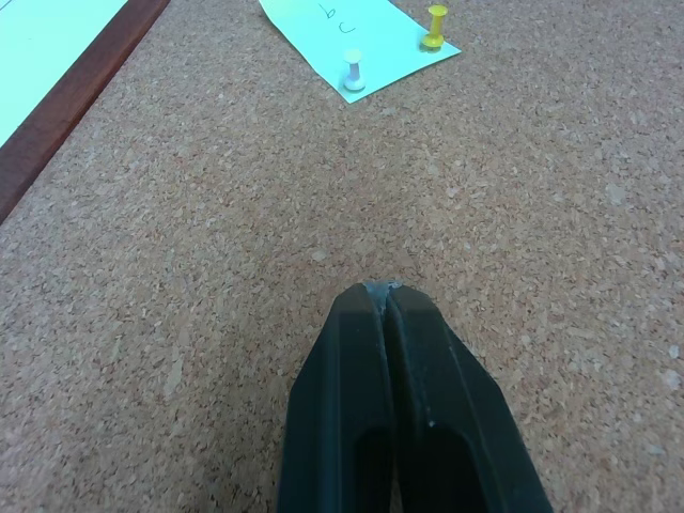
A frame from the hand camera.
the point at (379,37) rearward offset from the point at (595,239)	5.4 cm
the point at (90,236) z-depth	12.0 cm
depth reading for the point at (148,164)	13.4 cm
